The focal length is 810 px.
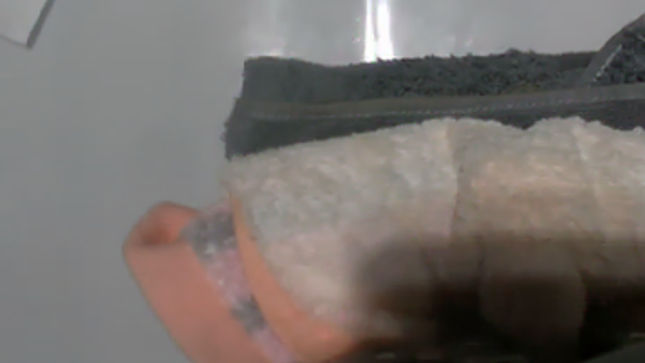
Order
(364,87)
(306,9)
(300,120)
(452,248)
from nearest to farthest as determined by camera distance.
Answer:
(452,248)
(300,120)
(364,87)
(306,9)

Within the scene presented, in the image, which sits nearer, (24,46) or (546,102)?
(546,102)

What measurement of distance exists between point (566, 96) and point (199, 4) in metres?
0.153

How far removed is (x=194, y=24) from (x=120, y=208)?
81mm

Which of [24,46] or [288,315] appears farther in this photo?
[24,46]

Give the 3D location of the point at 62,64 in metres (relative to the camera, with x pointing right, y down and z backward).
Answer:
(-0.105, -0.048, -0.341)

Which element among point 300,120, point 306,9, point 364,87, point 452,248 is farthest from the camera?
point 306,9

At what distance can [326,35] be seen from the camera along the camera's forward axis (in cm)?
33.3

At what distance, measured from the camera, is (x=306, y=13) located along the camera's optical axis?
0.333 meters

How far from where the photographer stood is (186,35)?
33.7 cm

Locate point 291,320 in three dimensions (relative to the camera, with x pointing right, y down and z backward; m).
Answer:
(-0.006, 0.026, -0.156)

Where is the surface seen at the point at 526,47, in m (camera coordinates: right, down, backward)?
(0.083, -0.055, -0.326)

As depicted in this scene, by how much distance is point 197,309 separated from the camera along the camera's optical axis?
16.3cm

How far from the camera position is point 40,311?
13.51 inches

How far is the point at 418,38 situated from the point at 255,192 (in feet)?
0.617

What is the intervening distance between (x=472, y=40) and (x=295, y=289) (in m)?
0.201

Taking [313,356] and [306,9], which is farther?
[306,9]

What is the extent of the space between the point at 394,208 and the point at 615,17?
21.2 cm

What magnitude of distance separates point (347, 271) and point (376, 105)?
133mm

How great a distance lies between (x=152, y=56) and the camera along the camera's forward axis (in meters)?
0.338

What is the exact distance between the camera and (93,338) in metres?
0.342

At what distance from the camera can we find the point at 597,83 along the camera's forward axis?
28.3 cm

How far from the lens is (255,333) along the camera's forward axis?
160 mm
